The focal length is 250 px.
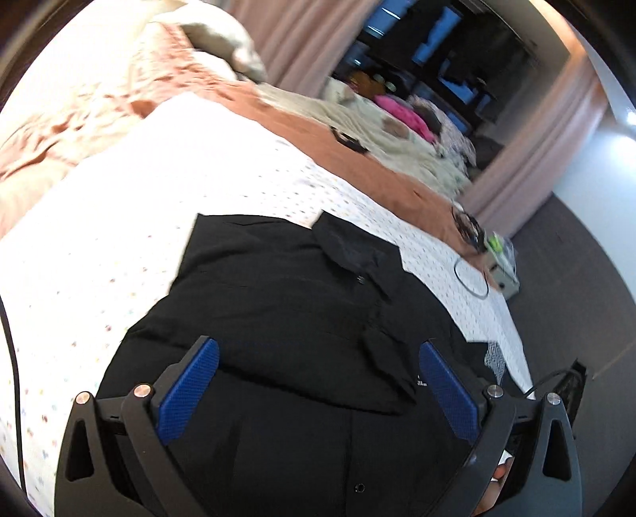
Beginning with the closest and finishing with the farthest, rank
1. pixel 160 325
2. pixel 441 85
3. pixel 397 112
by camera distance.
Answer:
1. pixel 160 325
2. pixel 397 112
3. pixel 441 85

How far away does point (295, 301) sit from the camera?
0.265 meters

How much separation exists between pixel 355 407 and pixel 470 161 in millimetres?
1826

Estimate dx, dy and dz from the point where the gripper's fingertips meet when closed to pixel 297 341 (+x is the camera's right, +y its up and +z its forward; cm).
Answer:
(-1.7, -3.7, 10.4)

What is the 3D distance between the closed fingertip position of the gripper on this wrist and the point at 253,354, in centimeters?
10.3

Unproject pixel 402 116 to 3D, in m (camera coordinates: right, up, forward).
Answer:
(0.523, 0.918, 1.201)

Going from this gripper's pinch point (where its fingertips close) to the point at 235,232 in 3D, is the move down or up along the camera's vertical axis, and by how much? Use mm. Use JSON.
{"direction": "up", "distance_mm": 82}

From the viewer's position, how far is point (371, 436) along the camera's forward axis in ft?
0.707

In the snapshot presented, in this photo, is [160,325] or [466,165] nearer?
[160,325]

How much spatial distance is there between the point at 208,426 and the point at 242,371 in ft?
0.203

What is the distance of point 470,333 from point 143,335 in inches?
23.80

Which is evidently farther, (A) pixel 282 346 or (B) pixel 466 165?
(B) pixel 466 165

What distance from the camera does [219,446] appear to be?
15.0 centimetres

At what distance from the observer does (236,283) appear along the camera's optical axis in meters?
0.244

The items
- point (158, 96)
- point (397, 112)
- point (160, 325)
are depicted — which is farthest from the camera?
point (397, 112)

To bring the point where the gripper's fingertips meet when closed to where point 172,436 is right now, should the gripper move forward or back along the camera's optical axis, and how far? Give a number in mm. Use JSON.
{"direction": "back", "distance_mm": 72}

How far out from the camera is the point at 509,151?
3.318 ft

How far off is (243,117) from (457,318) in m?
0.658

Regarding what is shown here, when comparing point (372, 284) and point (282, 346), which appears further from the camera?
point (372, 284)

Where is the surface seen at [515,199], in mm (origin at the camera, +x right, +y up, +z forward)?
(1306, 456, 1164)

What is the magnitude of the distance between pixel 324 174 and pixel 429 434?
0.531 m

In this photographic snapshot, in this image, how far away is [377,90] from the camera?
128.3 centimetres

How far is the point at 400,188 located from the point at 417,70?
5.542ft

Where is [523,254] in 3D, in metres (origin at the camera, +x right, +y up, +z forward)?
(1.498, 0.107, 1.300)

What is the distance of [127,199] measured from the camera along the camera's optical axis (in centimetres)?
25.7

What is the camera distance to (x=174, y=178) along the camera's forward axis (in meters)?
0.325

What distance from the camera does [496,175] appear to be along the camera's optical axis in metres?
1.116
